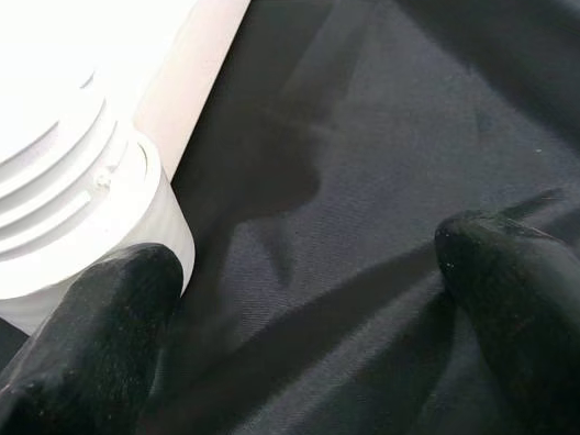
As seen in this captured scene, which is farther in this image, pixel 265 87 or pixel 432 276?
pixel 265 87

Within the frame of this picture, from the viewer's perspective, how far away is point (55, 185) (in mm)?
78

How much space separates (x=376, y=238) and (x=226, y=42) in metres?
0.131

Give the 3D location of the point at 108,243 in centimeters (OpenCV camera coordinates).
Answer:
(-3.6, 0.5, 8.7)

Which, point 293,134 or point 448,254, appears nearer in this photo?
point 448,254

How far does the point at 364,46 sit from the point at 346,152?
0.071 metres

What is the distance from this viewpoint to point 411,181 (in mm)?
140

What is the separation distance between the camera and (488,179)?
0.139 metres

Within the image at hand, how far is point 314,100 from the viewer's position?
0.179 metres

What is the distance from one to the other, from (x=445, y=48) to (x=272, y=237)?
11.6 cm

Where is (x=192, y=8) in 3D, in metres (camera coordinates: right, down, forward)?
(-0.038, -0.081, 0.170)

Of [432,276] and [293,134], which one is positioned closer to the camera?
[432,276]

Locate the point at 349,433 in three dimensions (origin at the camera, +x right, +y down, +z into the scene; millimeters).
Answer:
(12, 43, 89)

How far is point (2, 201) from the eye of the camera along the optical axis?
0.235ft

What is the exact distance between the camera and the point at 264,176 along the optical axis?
15.3 centimetres

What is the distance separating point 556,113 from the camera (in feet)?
0.485

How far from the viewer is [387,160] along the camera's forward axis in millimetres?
148

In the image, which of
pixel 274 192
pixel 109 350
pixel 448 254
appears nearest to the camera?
pixel 109 350

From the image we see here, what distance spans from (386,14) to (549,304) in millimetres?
181

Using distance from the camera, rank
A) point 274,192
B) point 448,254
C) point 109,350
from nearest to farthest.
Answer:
point 109,350
point 448,254
point 274,192

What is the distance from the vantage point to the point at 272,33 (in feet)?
0.713

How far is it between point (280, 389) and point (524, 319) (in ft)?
0.167

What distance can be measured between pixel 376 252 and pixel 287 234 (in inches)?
1.02
